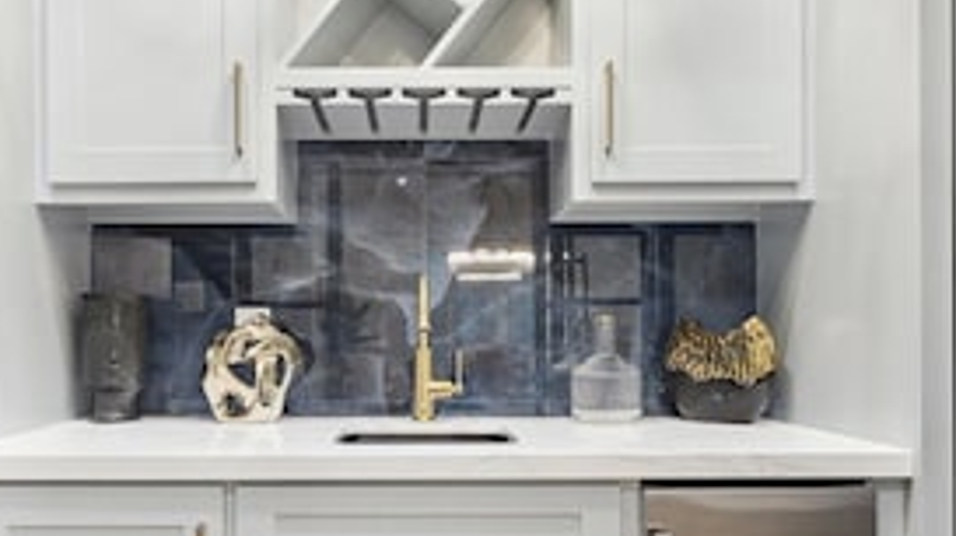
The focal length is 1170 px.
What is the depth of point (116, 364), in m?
2.199
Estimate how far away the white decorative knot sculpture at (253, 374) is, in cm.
228.5
